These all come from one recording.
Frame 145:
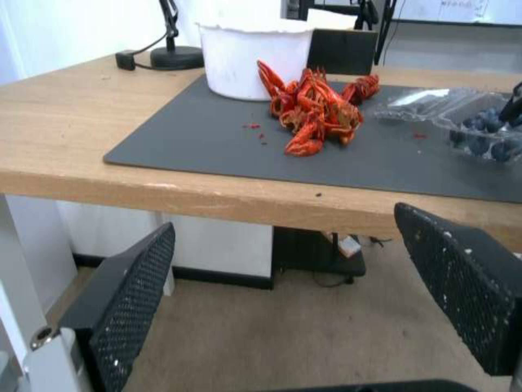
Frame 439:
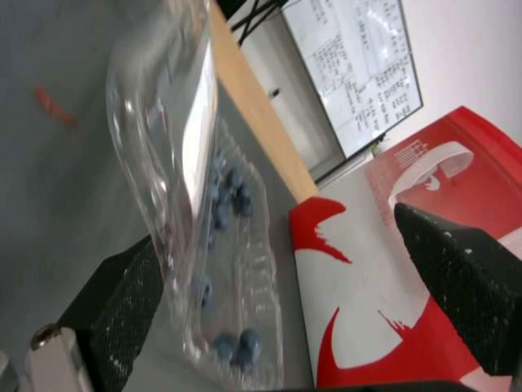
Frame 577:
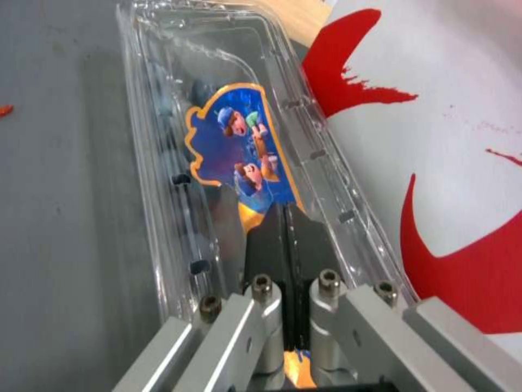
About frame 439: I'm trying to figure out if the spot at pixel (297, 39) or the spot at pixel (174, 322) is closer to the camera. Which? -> the spot at pixel (174, 322)
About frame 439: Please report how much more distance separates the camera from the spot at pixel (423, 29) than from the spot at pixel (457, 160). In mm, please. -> 2127 mm
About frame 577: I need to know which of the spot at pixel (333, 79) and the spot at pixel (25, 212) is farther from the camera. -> the spot at pixel (333, 79)
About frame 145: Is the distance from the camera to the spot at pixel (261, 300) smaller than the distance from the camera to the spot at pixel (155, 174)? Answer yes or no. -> no
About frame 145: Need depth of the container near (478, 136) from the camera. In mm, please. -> 299 mm
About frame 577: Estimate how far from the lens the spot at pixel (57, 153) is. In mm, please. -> 124 mm
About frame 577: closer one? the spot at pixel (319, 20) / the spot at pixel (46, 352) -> the spot at pixel (46, 352)
